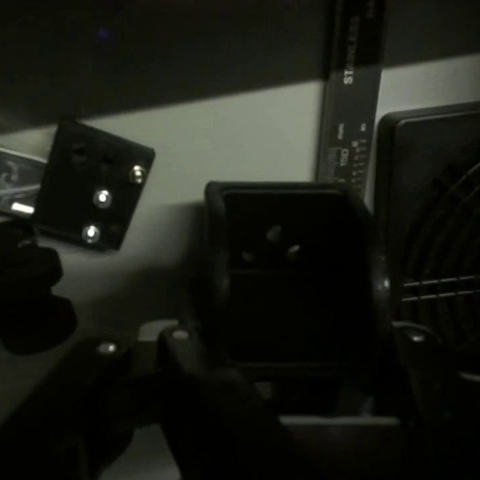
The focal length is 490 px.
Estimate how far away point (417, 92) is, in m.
0.158
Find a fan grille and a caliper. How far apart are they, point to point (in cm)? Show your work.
Fan grille: pixel (471, 233), depth ≈ 16.8 cm
Caliper: pixel (347, 101), depth ≈ 15.4 cm
Difference across the image ≈ 6.3 cm
Depth difference = 16.8 - 15.4 = 1.4 cm
Distance = √(difference across the image² + depth difference²) = √(6.3² + 1.4²) = 6.5 cm
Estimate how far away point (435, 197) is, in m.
0.163
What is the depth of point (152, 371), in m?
0.118
